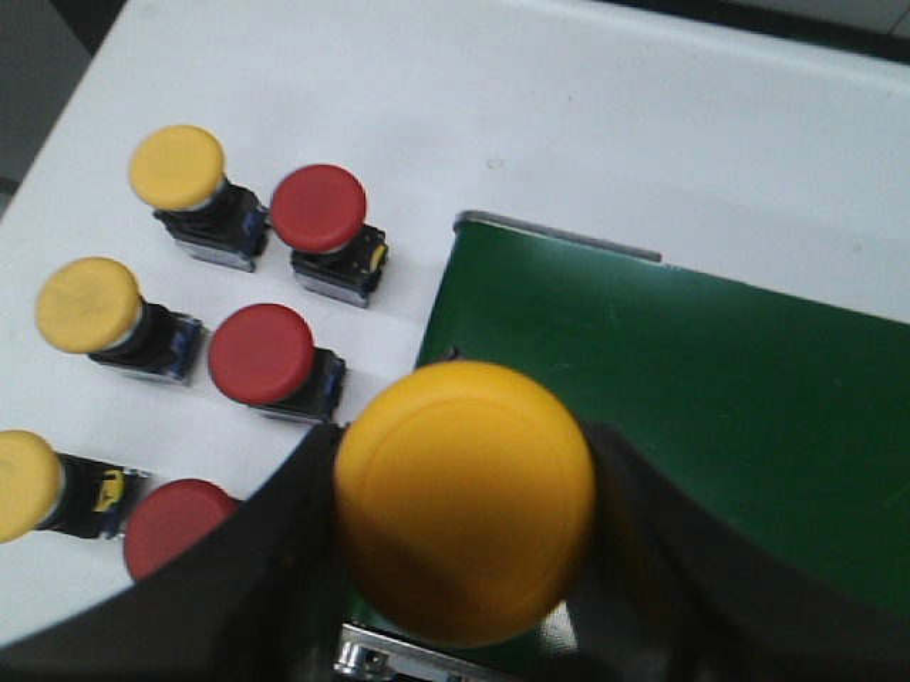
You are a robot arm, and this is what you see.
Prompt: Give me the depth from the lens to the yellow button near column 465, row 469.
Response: Roughly 0.101 metres

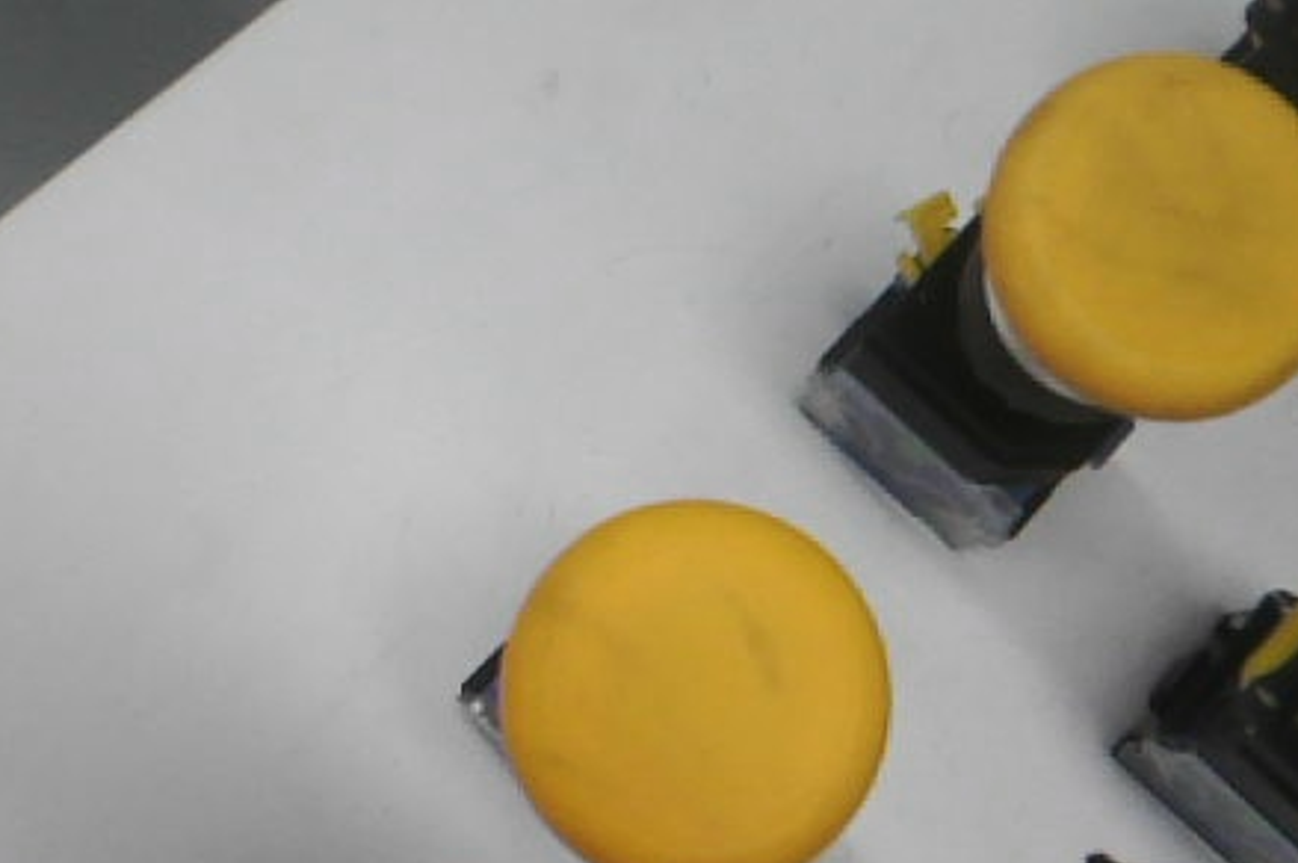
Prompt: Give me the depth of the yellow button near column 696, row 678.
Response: Roughly 0.138 metres

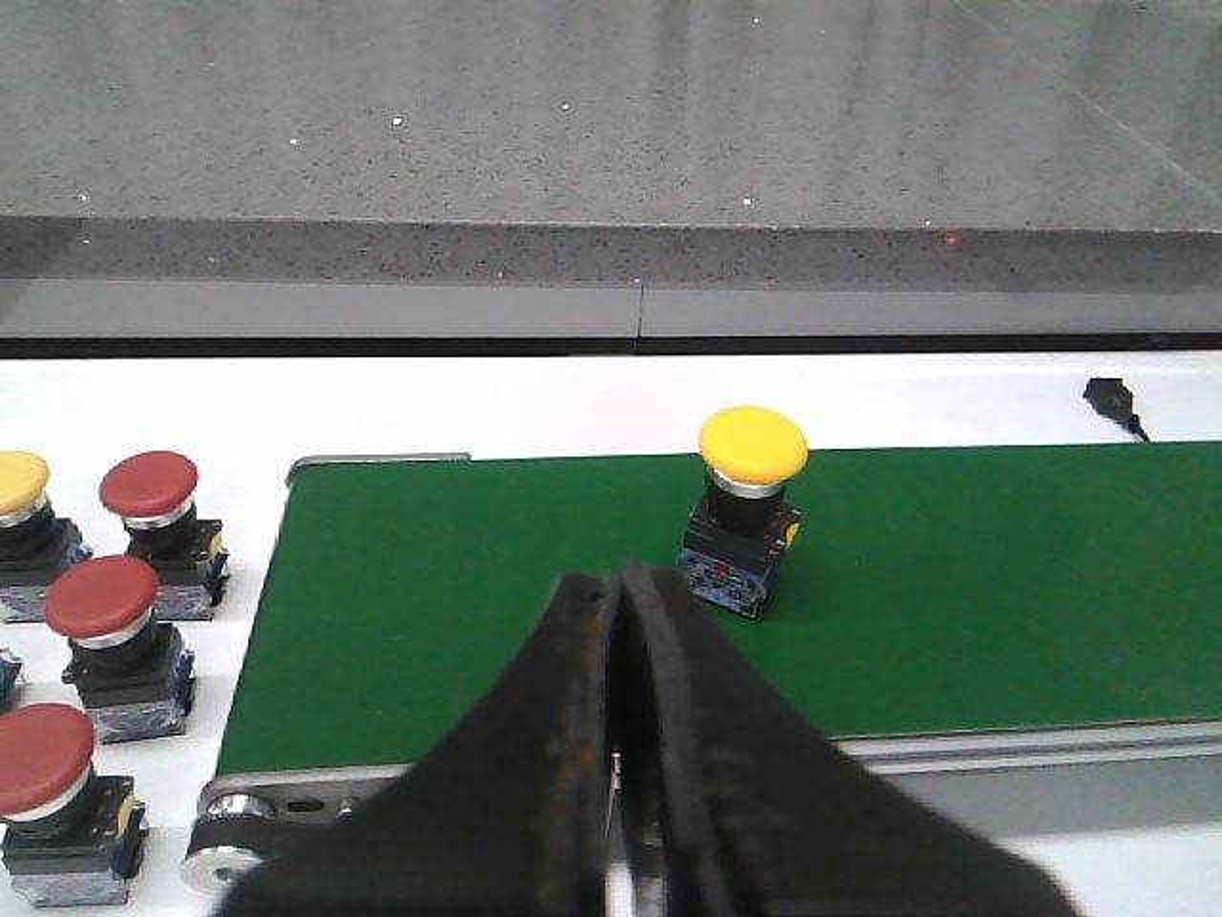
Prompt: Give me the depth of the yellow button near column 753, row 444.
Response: Roughly 0.310 metres

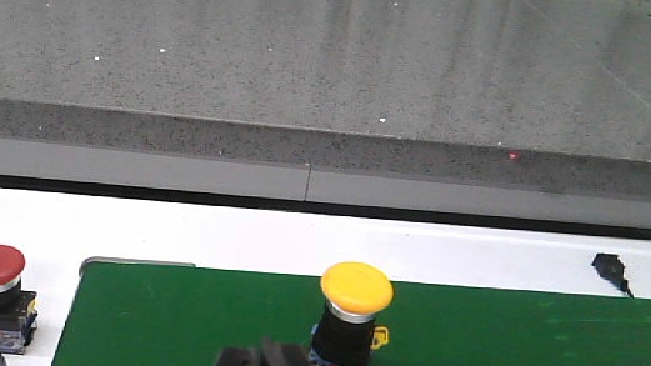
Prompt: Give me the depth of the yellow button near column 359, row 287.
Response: Roughly 0.322 metres

